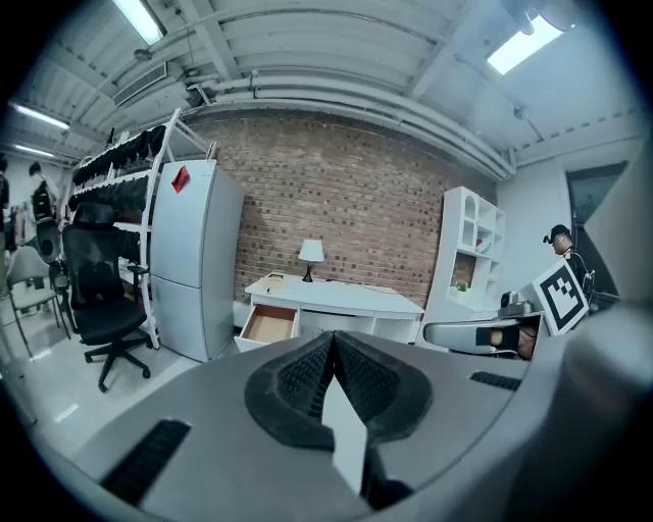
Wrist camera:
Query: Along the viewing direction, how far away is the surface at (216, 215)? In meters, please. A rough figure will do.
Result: 0.95 meters
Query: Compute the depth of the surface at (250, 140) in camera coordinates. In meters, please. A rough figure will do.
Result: 1.30 meters
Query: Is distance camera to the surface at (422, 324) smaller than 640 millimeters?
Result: no
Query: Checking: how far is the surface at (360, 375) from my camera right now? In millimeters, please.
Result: 72 millimeters
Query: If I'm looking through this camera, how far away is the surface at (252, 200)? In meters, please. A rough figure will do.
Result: 1.38 meters
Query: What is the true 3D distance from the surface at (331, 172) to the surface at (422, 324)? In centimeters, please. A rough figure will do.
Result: 199 centimeters
